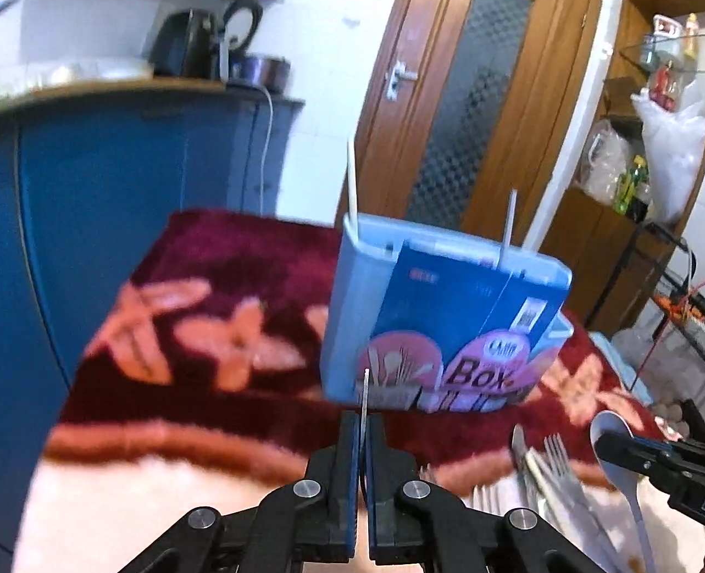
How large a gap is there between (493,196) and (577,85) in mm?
702

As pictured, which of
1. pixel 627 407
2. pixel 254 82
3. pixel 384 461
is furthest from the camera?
pixel 254 82

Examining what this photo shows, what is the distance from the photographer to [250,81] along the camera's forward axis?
1.085 metres

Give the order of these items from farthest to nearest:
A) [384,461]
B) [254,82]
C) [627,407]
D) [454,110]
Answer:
[454,110] → [254,82] → [627,407] → [384,461]

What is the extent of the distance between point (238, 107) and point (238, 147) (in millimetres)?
143

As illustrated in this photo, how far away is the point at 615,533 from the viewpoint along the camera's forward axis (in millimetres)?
140

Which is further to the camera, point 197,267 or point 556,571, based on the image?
point 197,267

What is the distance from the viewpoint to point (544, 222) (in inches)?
53.45

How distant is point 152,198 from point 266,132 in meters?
0.609

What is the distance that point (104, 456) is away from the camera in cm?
13.4

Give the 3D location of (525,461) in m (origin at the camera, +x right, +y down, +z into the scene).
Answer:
(0.122, 0.120, 0.193)

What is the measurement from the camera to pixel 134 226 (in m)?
0.626

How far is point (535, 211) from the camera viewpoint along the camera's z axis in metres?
1.364

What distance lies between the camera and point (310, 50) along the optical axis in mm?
1220

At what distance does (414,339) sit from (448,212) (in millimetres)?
1376

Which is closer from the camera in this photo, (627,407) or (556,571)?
(556,571)

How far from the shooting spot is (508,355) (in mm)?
204

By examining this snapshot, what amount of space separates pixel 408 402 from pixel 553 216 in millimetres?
1413

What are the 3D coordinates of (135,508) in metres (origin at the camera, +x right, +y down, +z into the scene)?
(-0.112, 0.106, 0.117)

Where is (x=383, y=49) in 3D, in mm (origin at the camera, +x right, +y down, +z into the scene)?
(116, -999, 1163)

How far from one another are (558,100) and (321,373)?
1.546 metres

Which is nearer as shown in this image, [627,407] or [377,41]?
[627,407]

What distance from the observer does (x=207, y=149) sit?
0.822 meters
